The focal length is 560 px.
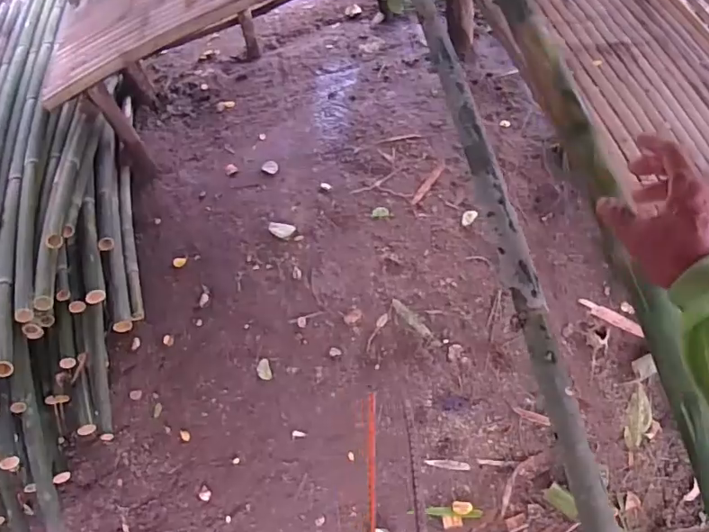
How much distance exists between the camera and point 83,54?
1445 mm

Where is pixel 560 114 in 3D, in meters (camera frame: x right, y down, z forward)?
(0.254, -0.204, 0.668)

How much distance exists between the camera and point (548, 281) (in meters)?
1.380

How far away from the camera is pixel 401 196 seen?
5.284 feet

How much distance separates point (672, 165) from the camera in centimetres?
36.7

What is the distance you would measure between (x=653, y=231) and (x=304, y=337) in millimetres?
1172

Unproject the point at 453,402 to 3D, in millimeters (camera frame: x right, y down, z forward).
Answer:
(235, 328, 1290)

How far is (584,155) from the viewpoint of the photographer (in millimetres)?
640

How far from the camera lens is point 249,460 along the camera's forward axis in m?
1.330

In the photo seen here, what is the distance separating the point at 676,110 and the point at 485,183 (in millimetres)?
440

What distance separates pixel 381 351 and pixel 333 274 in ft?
0.881

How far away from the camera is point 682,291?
33.9cm

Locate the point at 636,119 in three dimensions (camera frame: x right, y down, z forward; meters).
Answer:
(0.499, -0.292, 0.911)

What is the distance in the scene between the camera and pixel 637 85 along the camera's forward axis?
95.4 centimetres

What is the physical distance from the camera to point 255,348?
58.18 inches
